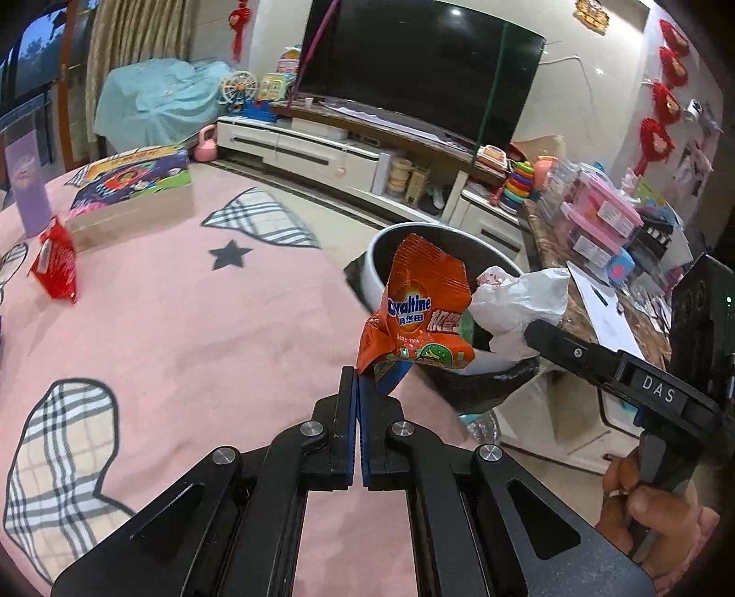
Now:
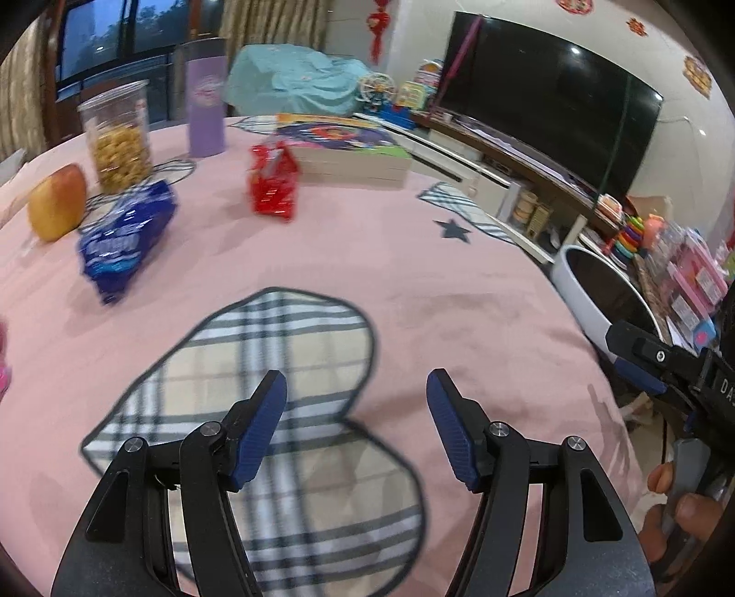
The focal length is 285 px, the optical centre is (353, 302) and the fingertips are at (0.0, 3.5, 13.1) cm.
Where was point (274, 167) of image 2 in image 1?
[47, 258]
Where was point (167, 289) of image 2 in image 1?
[9, 394]
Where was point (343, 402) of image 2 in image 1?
[95, 483]
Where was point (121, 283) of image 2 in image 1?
out of view
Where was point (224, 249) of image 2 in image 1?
[34, 346]
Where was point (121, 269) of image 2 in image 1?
out of view
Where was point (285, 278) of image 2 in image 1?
[64, 368]
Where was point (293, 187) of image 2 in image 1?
[72, 266]
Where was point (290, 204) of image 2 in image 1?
[73, 283]
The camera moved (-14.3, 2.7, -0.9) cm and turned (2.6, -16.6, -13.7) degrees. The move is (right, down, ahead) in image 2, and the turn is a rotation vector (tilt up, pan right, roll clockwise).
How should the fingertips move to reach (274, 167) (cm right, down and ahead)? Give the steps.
Match in image 1: (47, 258)
Lens distortion: too large to triangulate
Estimated depth ~ 22.8 cm
Right of the camera ~ -7.1 cm
Down from the camera ~ -12.1 cm
Offset = (right, down, depth) - fingertips = (-7.1, -12.1, 22.8) - (0.0, 3.5, 13.1) = (-7.1, -15.6, 9.7) cm
Between the fingers? no
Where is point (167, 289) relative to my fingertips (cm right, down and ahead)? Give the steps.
Match in image 1: (9, 394)
Lens distortion: too large to triangulate
Estimated depth ~ 17.5 cm
Right of the camera ~ -13.5 cm
Down from the camera ~ -0.9 cm
Offset = (right, down, depth) - fingertips = (-13.5, -0.9, 17.5) - (0.0, 3.5, 13.1) = (-13.5, -4.4, 4.4) cm
Between the fingers? no
